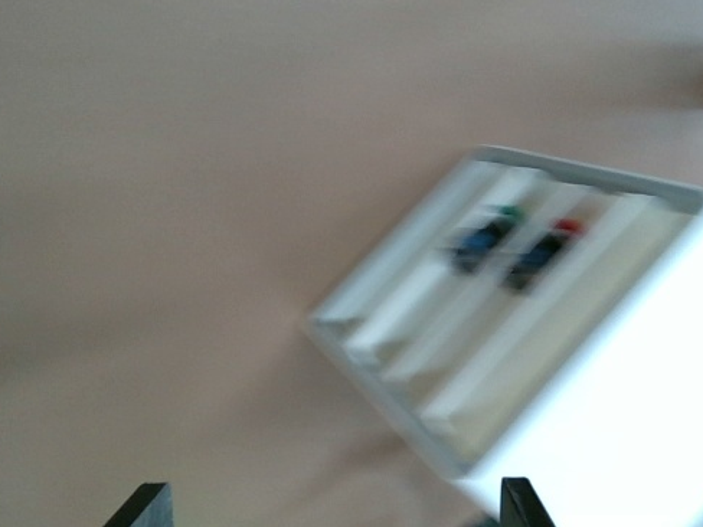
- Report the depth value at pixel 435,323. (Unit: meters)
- I'd estimate 0.509 m.
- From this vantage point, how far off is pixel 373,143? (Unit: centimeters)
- Around 58.1 cm.
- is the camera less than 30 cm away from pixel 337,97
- no
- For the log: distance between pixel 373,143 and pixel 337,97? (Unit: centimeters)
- ~6.2 cm
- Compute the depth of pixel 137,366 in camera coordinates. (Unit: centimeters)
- 54.9 cm, roughly.
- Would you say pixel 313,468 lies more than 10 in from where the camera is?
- yes
